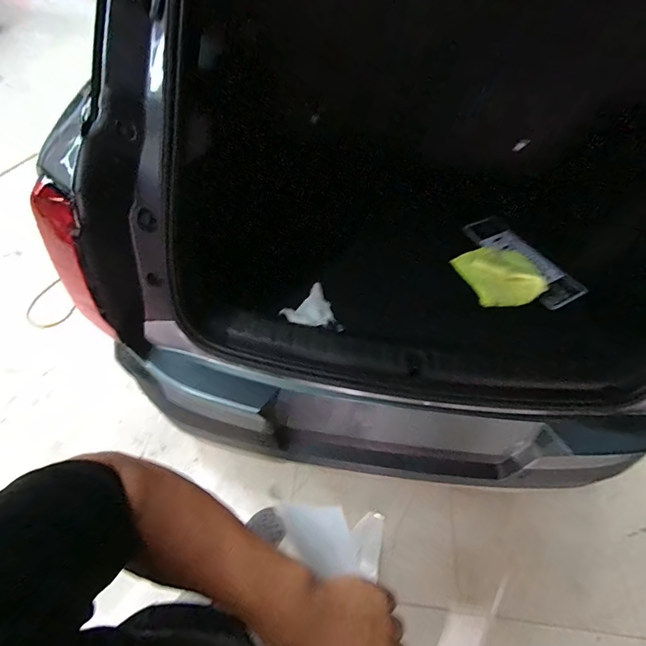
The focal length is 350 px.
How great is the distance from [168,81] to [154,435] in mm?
1318

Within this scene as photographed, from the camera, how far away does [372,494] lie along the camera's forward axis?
51.90 inches

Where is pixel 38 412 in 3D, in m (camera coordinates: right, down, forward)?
(-1.250, 0.393, 1.552)

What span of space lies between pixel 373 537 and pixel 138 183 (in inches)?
49.77

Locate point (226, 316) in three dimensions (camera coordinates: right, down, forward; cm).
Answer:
(-24.5, -1.6, 89.4)

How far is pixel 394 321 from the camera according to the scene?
36.10 inches

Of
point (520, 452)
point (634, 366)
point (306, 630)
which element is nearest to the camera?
point (306, 630)

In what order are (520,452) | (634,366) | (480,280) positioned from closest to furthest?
(634,366) → (520,452) → (480,280)

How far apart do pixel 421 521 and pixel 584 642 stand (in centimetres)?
55.4

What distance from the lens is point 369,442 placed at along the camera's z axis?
97.5cm

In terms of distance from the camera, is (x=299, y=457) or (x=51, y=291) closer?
(x=299, y=457)

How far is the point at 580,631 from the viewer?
43.06 inches

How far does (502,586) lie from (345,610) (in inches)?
52.27

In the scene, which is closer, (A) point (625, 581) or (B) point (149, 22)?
(B) point (149, 22)

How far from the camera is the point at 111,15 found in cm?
50.2

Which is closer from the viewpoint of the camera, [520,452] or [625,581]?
[520,452]

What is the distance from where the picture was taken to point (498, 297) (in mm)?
957

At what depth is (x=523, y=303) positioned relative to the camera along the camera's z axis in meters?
0.963

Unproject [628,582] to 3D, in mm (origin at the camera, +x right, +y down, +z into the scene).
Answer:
(1068, 907, 1234)

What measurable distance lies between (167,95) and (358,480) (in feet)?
4.272

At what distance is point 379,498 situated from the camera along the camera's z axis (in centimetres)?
130.5

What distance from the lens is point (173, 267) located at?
0.729 m

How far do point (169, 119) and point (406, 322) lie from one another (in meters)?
0.669
